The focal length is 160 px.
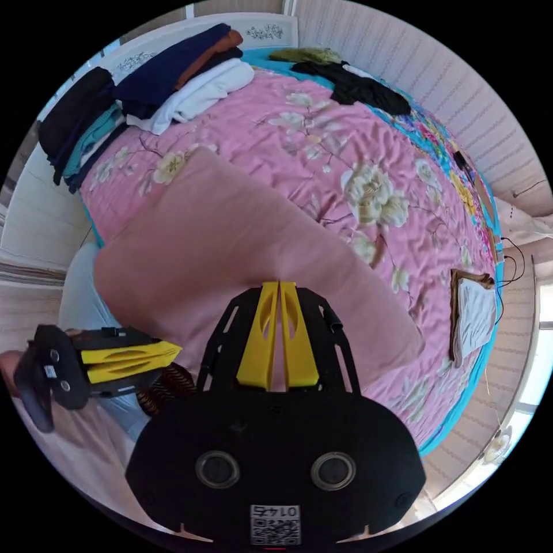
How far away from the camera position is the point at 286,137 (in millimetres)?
261

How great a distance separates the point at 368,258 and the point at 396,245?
76 mm

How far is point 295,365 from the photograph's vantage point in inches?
2.50

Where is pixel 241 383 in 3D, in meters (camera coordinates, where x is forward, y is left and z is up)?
(0.057, 0.015, -0.041)

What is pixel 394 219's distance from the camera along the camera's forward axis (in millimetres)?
253

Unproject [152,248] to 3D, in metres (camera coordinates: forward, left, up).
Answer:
(0.210, 0.200, 0.053)

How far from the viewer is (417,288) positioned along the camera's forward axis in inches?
9.51

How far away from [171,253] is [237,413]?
0.238 m

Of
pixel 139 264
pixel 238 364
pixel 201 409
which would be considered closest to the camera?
pixel 201 409

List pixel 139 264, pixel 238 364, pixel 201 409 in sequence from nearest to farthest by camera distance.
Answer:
1. pixel 201 409
2. pixel 238 364
3. pixel 139 264

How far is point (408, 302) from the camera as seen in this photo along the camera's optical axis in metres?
0.234

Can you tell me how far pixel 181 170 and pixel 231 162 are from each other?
97 mm

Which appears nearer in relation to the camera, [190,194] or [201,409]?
[201,409]

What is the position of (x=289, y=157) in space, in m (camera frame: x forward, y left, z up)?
(0.255, -0.024, 0.238)

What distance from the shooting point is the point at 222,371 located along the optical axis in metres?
0.061

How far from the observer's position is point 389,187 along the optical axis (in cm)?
26.3

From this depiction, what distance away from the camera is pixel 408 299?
0.771 ft

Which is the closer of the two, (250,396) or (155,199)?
(250,396)

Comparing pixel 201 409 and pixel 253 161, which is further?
pixel 253 161

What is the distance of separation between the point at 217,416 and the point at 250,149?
368mm

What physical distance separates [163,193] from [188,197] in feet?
0.209

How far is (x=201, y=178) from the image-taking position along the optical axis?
22.7 centimetres

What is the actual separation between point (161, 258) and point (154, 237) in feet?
0.141
